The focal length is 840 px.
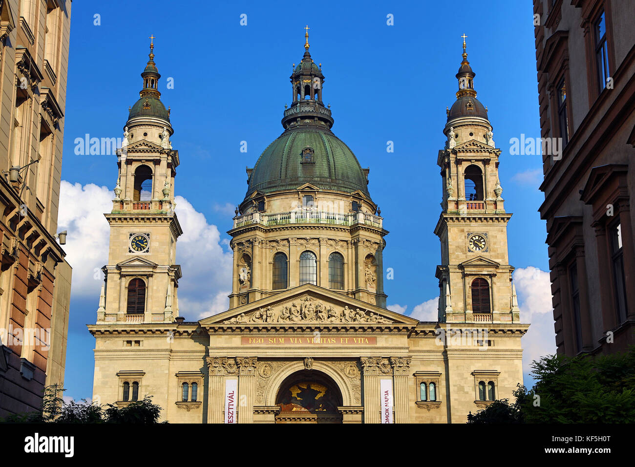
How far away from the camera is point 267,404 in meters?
62.0

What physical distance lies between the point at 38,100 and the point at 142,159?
43.2 meters

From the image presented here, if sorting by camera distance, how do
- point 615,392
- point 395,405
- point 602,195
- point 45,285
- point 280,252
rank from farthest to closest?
point 280,252
point 395,405
point 45,285
point 602,195
point 615,392

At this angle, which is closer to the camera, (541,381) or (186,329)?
(541,381)

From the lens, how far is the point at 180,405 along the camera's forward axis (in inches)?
2480

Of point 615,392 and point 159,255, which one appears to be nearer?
point 615,392

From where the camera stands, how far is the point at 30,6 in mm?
26094

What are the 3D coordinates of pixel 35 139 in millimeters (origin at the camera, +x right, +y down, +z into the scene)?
(-8834, -2945, 26453)

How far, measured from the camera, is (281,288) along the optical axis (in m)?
74.5

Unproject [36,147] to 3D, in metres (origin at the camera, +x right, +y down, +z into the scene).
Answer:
(-8.87, -2.73, 26.70)

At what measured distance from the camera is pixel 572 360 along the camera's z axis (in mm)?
19094

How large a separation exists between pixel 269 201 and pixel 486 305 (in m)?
23.8

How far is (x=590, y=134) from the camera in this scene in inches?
926

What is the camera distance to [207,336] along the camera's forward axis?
64750 millimetres

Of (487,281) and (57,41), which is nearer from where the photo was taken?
(57,41)

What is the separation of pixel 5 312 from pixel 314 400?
4468 centimetres

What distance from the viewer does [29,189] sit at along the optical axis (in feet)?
84.3

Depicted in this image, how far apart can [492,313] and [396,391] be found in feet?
32.9

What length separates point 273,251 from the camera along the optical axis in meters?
76.2

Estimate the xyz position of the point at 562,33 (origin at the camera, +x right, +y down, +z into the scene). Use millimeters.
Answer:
(7855, -6385, 27031)

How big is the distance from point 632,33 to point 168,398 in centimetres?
4969

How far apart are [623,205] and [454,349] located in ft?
144
